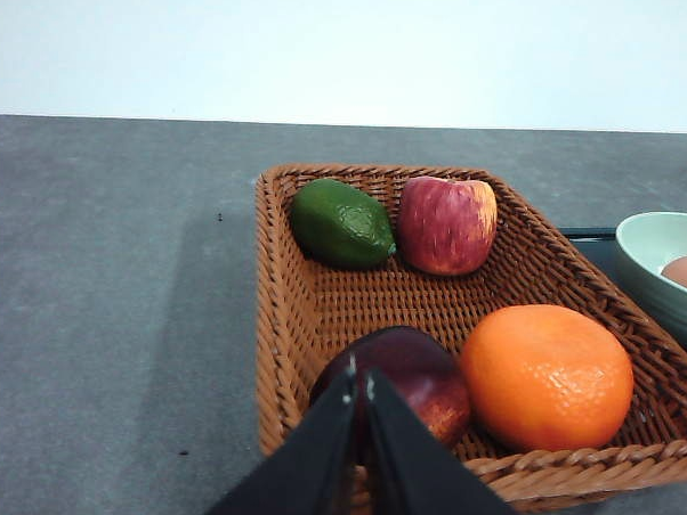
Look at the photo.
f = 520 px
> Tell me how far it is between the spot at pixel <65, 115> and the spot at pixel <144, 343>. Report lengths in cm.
Roughly 46.9 centimeters in a straight line.
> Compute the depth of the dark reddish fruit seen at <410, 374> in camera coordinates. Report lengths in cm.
20.7 centimeters, roughly.
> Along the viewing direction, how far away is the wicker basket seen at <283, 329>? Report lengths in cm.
I'd estimate 23.3 centimeters.
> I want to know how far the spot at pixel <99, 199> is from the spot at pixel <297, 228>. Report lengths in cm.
~21.2 centimeters
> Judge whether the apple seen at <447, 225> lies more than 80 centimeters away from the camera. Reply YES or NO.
NO
